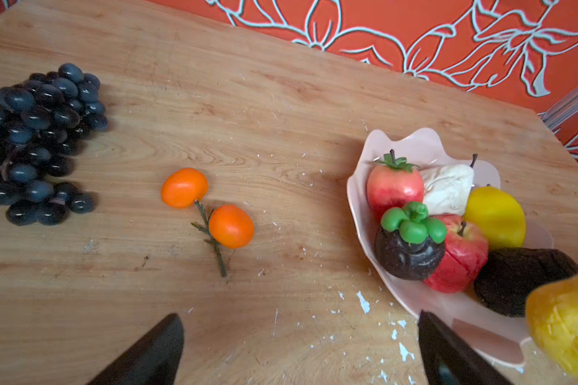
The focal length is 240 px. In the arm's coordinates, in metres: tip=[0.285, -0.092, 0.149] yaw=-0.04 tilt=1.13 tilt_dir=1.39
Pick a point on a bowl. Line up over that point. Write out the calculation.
Bowl: at (494, 333)
Going straight down, the gripper lands at: (252, 356)
Error right in the picture: about 0.212 m
Error up in the picture: about 0.012 m
Picture right, in the arm's axes = (cos(yaw), sin(yaw)) = (cos(-0.04), sin(-0.04)) = (0.999, -0.040)
Picture up, in the arm's axes = (-sin(yaw), cos(yaw)) = (0.040, 0.999)
Move = error right * picture right + error up * picture up = 0.212 * (0.999, -0.040) + 0.012 * (0.040, 0.999) = (0.212, 0.004) m
Goal = tip + move = (0.285, -0.092) + (0.212, 0.004) = (0.497, -0.088) m
Length of the move = sqrt(0.212^2 + 0.004^2) = 0.212 m
Lined up before moving (within 0.02 m)? 0.212 >= 0.02, so no
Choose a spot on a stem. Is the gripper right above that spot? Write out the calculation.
Stem: at (201, 209)
Going straight down, the gripper lands at: (252, 356)
Error right in the picture: about -0.064 m
Error up in the picture: about 0.112 m
Picture right, in the arm's axes = (cos(yaw), sin(yaw)) = (cos(-0.04), sin(-0.04)) = (0.999, -0.040)
Picture up, in the arm's axes = (-sin(yaw), cos(yaw)) = (0.040, 0.999)
Move = error right * picture right + error up * picture up = -0.064 * (0.999, -0.040) + 0.112 * (0.040, 0.999) = (-0.059, 0.114) m
Goal = tip + move = (0.285, -0.092) + (-0.059, 0.114) = (0.226, 0.022) m
Length of the move = sqrt((-0.059)^2 + 0.114^2) = 0.128 m
Lined up (within 0.02 m)? 0.128 >= 0.02, so no
